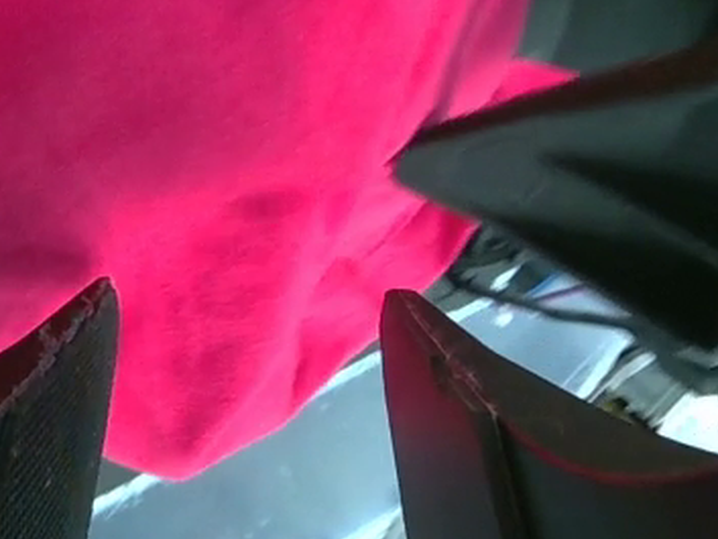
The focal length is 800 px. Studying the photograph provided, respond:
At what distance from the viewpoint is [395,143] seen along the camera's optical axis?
17.5 cm

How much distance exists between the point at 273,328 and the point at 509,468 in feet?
0.345

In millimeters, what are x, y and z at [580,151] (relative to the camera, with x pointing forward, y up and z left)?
(166, 24, -45)

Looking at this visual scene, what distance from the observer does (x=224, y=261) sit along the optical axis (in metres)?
0.163

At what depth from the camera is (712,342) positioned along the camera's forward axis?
17.3 cm

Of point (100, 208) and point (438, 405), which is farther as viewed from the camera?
point (100, 208)

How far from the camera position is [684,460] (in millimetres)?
68

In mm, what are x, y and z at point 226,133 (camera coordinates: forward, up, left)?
(138, 24, 23)

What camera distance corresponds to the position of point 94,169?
13.2cm

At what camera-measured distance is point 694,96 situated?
14.5 centimetres

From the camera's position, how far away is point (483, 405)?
9.0 centimetres

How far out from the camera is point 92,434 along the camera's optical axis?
0.390ft

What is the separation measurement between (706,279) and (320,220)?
0.270 feet

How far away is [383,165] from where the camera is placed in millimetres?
180

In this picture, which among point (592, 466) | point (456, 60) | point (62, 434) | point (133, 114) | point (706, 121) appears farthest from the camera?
point (456, 60)

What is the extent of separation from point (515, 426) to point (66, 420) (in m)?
0.057

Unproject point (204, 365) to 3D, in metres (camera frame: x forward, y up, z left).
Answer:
(0.173, -0.021, 0.034)

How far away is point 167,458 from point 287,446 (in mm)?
312

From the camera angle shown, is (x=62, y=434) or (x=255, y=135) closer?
(x=62, y=434)

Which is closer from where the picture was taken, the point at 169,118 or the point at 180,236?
the point at 169,118

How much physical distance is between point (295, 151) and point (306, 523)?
53.4 cm

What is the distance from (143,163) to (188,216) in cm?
1.8

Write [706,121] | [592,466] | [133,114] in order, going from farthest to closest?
[706,121], [133,114], [592,466]
